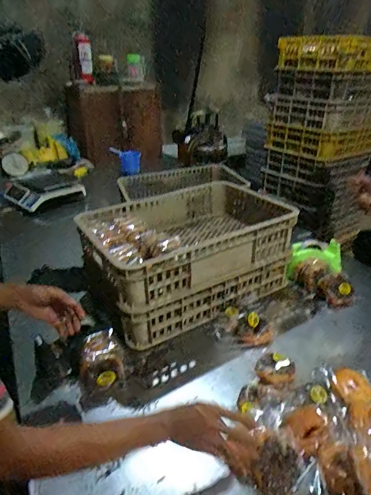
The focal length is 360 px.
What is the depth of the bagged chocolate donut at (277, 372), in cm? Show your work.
Edge pixels: (254, 370), (295, 370)
Actual span ~ 9.9 cm
Span in pixels = 295 - 254 = 41 px
Depth = focal length * actual span / span in pixels = 360 * 9.9 / 41 = 86.9 cm
